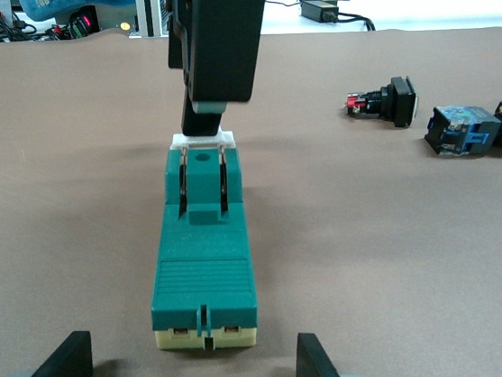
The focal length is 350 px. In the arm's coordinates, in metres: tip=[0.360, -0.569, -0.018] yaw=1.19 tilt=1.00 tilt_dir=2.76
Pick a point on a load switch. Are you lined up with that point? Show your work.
Load switch: pixel (203, 262)
Spot straight below the gripper: (194, 352)
Gap right in the picture ~ 0.004 m
Gap up in the picture ~ 0.019 m
Picture right, in the arm's axes = (cos(yaw), sin(yaw)) = (cos(1.19), sin(1.19)) = (0.372, 0.928)
Picture up, in the arm's axes = (-sin(yaw), cos(yaw)) = (-0.928, 0.372)
Move = gap right * picture right + gap up * picture up = 0.004 * (0.372, 0.928) + 0.019 * (-0.928, 0.372) = (-0.016, 0.011) m
Target = tip + move = (0.360, -0.569) + (-0.016, 0.011) = (0.344, -0.558) m
Distance to move = sqrt((-0.016)**2 + 0.011**2) = 0.019 m
Lined up (within 0.02 m)? 0.019 < 0.02, so yes
